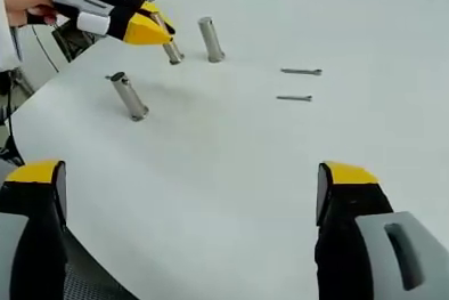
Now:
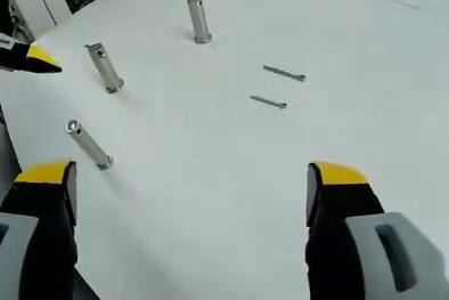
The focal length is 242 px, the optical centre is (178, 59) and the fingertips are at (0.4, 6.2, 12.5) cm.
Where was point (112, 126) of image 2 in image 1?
[144, 150]
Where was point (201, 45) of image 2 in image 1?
[216, 63]
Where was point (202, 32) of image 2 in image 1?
[215, 51]
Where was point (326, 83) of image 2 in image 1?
[341, 73]
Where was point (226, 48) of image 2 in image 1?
[241, 62]
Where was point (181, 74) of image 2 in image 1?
[204, 92]
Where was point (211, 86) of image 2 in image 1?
[236, 97]
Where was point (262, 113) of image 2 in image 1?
[288, 113]
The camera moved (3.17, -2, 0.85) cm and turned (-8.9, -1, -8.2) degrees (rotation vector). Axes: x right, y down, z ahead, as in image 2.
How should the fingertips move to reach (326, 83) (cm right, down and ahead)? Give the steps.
In image 1: (341, 73)
Lens distortion: too large to triangulate
Estimated depth ≈ 22.5 cm
Right of the camera ≈ 16.0 cm
Down from the camera ≈ 2.7 cm
From the fingertips = (right, down, depth) − fingertips = (16.0, 2.7, 22.5) − (0.4, 6.2, 12.5) = (15.6, -3.5, 10.0) cm
Between the fingers? no
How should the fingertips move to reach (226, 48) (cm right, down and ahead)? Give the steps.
In image 1: (241, 62)
Lens distortion: small
Corrected for the turn = (241, 62) rotated by (8.9, 1, 8.2) degrees = (248, 34)
Shift in x = 248 − 226 = 22 px
Pixels from centre = 248 − 178 = 70 px
Depth = (focal length × move right − pixels from centre × move ahead) ÷ shift = (242 × 3.17 − 70 × 0.85) ÷ 22 = (767.14 − 59.5) ÷ 22 = 707.64 ÷ 22 = 32.2 cm
Right of the camera = (x − centre x) × depth ÷ focal length = (226 − 178) × 32.2 ÷ 242 = 6.4 cm
Down from the camera = (y − centre y) × depth ÷ focal length = (48 − 59) × 32.2 ÷ 242 = -1.5 cm
From the fingertips = (right, down, depth) − fingertips = (6.4, -1.5, 32.2) − (0.4, 6.2, 12.5) = (6.0, -7.7, 19.7) cm
Between the fingers? no
